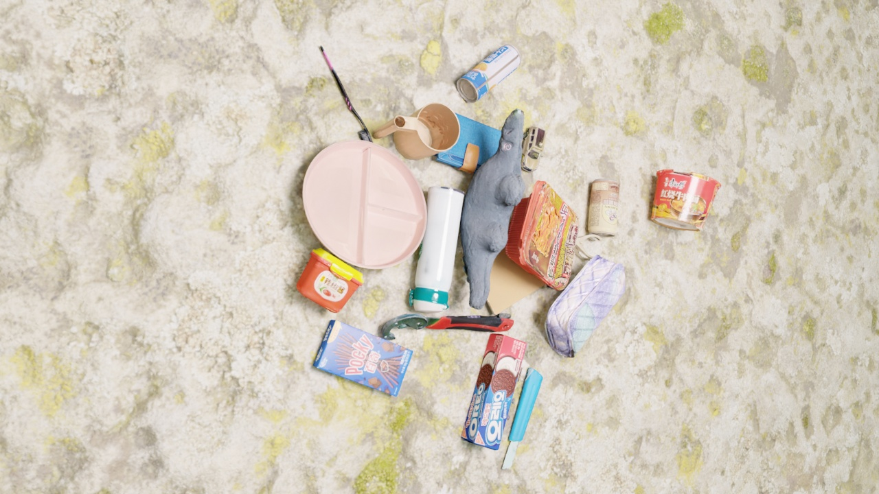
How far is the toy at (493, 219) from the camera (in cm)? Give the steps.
Edges: (523, 115), (467, 278)
Physical size ≈ 31.3 cm
Size in pixels = √((523 - 467)² + (278 - 115)²) = 172 px
Focal length ≈ 630 px
Depth = focal length · physical size / size in pixels = 630 · 31.3 / 172 = 114.6 cm
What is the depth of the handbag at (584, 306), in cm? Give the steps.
Edges: (620, 264), (553, 350)
Physical size ≈ 21.7 cm
Size in pixels = √((620 - 553)² + (350 - 264)²) = 109 px
Depth = focal length · physical size / size in pixels = 630 · 21.7 / 109 = 125.4 cm
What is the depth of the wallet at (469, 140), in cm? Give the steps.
Edges: (455, 114), (501, 132)
Physical size ≈ 9.3 cm
Size in pixels = √((501 - 455)² + (132 - 114)²) = 49 px
Depth = focal length · physical size / size in pixels = 630 · 9.3 / 49 = 119.6 cm
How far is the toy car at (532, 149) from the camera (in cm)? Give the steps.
Edges: (536, 126), (528, 172)
Physical size ≈ 9.2 cm
Size in pixels = √((536 - 528)² + (172 - 126)²) = 47 px
Depth = focal length · physical size / size in pixels = 630 · 9.2 / 47 = 123.3 cm
